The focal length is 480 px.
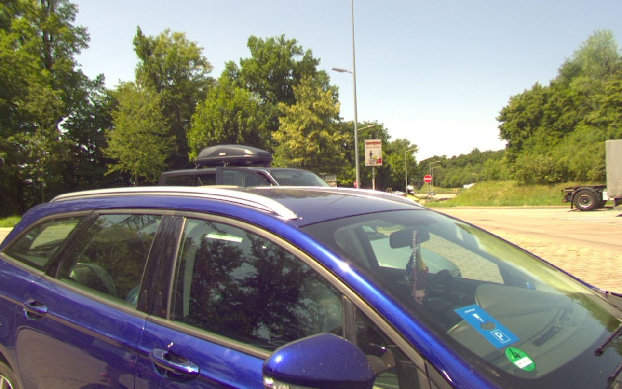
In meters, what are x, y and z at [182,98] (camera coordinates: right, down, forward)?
(-12.68, -9.11, 46.29)

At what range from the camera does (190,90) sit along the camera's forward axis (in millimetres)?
49225

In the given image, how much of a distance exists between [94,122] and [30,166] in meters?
10.8

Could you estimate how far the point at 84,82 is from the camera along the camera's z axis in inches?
1644

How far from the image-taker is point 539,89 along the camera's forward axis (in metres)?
50.4

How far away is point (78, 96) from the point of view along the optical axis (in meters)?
43.4

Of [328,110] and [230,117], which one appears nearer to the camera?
[328,110]

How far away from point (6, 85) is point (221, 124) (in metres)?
13.4

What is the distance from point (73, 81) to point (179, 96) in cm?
1424

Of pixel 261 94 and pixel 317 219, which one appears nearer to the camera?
pixel 317 219

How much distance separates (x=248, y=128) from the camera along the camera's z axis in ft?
114

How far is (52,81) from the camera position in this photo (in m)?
33.6

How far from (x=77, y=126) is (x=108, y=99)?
501cm

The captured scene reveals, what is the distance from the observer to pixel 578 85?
4863 centimetres

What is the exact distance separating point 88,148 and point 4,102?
1698 centimetres

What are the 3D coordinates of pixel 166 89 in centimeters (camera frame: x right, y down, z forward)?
(-1428, -1008, 4636)

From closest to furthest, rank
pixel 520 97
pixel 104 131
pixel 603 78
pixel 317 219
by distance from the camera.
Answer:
1. pixel 317 219
2. pixel 104 131
3. pixel 603 78
4. pixel 520 97

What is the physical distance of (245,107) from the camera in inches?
1445

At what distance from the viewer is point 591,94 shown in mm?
48037

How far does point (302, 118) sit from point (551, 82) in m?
36.6

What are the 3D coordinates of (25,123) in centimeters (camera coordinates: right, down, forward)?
(-1638, -394, 2656)

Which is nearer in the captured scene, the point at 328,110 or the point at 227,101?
the point at 328,110

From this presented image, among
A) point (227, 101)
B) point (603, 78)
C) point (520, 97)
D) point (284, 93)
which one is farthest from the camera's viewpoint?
point (284, 93)
